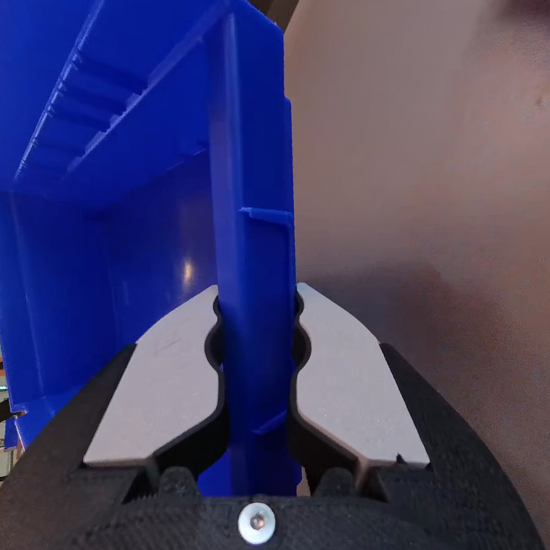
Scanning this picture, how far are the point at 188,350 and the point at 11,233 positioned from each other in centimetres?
28.5

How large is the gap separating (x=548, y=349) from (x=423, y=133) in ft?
0.467

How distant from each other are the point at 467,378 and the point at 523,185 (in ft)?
0.336

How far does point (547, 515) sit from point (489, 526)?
14.0cm

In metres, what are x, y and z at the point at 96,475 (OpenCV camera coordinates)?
(-0.035, 0.039, 0.054)

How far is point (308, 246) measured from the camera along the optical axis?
277mm

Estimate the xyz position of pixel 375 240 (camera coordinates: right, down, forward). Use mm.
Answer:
(70, -21, 228)

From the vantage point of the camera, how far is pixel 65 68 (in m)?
0.128

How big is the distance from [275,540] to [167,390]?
0.138 ft

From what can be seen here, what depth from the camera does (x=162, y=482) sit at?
0.053 meters

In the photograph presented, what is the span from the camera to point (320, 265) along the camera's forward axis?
26.3 centimetres

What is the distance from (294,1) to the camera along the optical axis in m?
0.336

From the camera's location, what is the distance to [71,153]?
0.668ft

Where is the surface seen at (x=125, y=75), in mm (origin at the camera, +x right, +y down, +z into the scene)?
(-60, -78, 132)

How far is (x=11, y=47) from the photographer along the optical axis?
0.118 metres

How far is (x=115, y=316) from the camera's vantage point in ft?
1.051

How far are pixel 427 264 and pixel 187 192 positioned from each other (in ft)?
0.521

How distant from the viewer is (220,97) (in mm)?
105
